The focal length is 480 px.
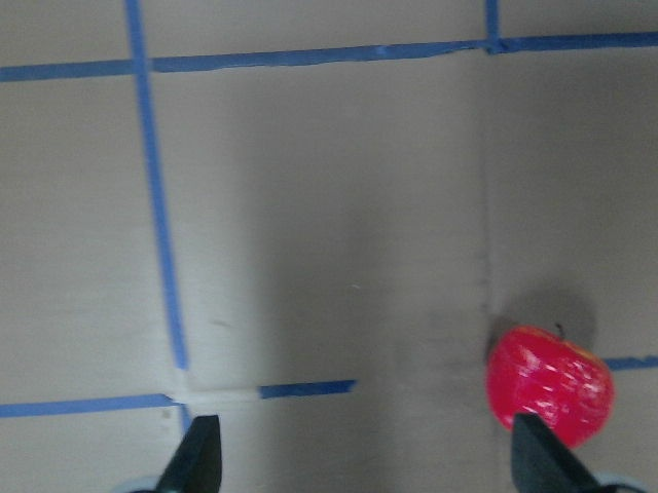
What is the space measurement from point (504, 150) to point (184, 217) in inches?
9.16

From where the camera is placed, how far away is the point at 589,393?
314mm

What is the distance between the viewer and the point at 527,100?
335 mm

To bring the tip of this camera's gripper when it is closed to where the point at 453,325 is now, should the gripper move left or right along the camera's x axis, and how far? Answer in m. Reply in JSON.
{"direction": "right", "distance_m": 0.078}

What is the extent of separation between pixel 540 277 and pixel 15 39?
0.404 metres

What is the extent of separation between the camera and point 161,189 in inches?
13.21

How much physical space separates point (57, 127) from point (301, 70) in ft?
0.570

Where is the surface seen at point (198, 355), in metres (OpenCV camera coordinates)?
(-0.099, 0.081, 0.351)

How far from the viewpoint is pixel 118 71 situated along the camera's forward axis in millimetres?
324

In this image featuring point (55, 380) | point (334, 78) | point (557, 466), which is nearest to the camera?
point (557, 466)

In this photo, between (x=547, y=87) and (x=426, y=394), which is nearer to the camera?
(x=547, y=87)

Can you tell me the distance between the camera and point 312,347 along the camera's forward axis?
353 millimetres

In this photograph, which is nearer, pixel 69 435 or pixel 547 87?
pixel 547 87

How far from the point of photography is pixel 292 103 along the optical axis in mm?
330

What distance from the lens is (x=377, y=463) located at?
36.6 centimetres

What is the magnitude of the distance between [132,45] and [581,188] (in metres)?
0.331

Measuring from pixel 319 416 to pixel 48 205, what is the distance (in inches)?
9.76

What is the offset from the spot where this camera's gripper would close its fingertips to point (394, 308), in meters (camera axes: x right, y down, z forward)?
(0.033, -0.012, 0.190)

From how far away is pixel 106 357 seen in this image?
0.350 metres

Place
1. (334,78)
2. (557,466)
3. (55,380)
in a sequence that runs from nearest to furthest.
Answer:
(557,466)
(334,78)
(55,380)

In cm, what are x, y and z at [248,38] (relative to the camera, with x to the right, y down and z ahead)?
(-5.8, -14.2, 32.4)

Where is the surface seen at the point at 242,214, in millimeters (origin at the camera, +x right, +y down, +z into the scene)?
(-65, -23, 339)

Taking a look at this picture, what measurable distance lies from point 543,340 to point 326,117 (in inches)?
8.49

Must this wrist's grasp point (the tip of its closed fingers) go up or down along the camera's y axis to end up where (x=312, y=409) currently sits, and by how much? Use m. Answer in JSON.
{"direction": "down", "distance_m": 0.065}

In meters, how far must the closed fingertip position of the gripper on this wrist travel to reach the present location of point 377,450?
0.228

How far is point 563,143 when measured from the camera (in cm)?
34.0

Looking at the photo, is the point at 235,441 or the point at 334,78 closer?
the point at 334,78
